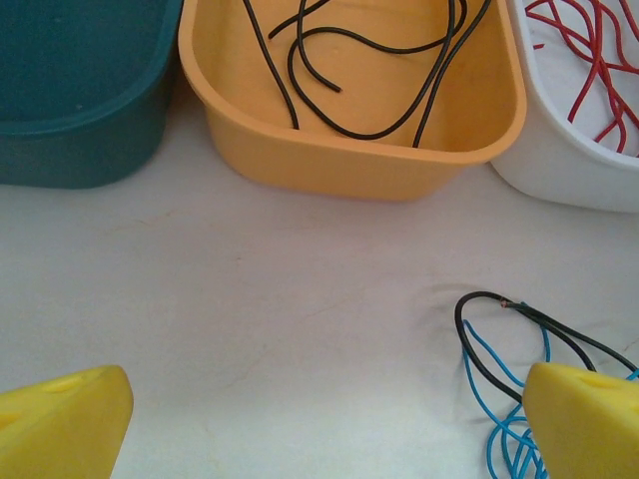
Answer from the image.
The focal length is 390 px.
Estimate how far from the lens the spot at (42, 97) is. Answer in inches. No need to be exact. 8 inches
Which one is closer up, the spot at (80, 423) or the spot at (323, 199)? the spot at (80, 423)
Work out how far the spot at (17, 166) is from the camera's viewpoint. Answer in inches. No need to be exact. 6 inches
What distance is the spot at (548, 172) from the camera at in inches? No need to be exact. 9 inches
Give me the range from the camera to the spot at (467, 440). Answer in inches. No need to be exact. 7 inches
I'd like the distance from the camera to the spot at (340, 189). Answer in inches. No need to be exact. 8 inches
